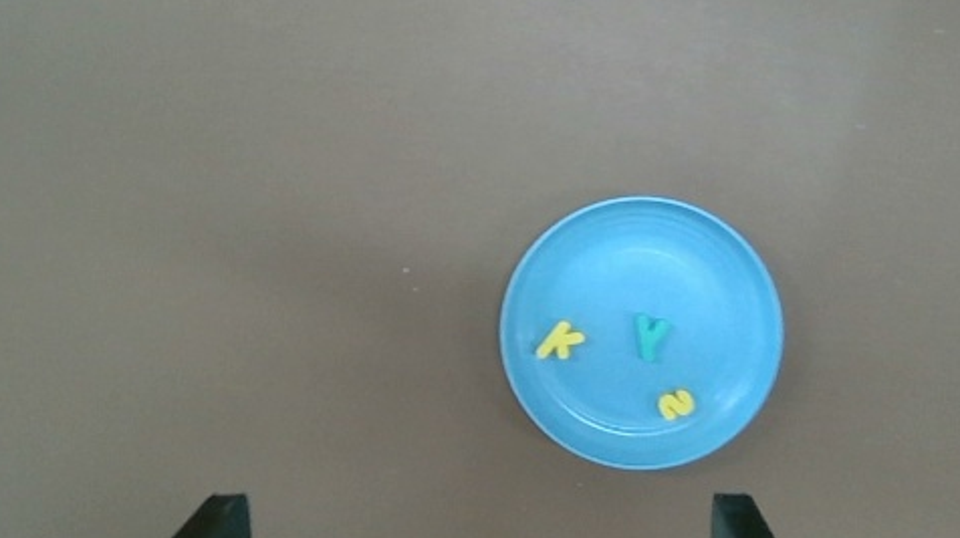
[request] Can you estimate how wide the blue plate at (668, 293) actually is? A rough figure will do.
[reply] Edge to edge, the blue plate at (668, 293) spans 198 mm.
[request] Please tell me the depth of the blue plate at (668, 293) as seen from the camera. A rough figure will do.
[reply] The blue plate at (668, 293) appears at a camera distance of 569 mm.
